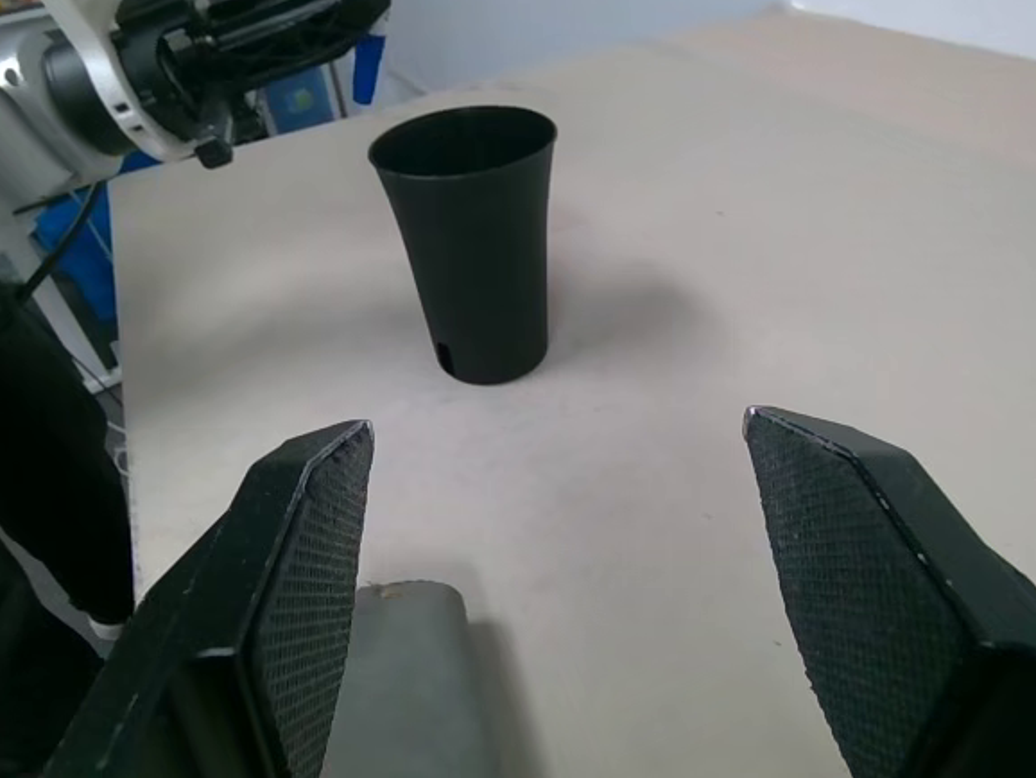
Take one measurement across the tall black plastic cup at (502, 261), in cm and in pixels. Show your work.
Physical size ≈ 12.4 cm
Edges: (451, 110), (537, 363)
Size in the image = √((537 - 451)² + (363 - 110)²) = 267 px
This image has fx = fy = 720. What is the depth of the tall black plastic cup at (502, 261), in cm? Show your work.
Depth = focal length × physical size / size in the image = 720 × 12.4 / 267 = 33.4 cm
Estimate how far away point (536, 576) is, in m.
0.262
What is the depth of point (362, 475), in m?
0.099
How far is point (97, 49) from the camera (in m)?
0.277
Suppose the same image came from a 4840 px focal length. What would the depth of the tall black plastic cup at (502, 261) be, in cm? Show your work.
Depth = focal length × physical size / size in the image = 4840 × 12.4 / 267 = 224.8 cm
